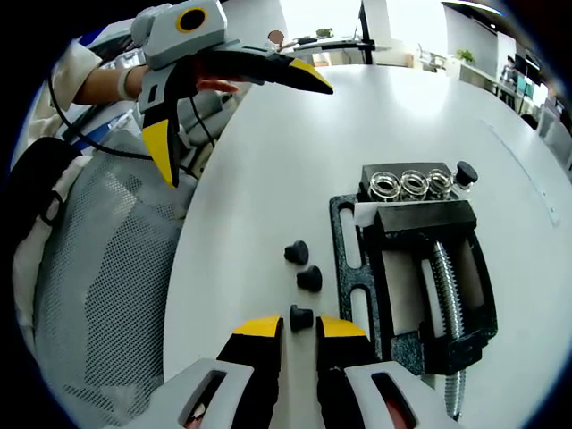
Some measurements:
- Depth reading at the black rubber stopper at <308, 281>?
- 12.8 centimetres
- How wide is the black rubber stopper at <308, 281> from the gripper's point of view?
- 1.8 centimetres
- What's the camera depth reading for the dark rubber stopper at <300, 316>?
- 11.5 centimetres
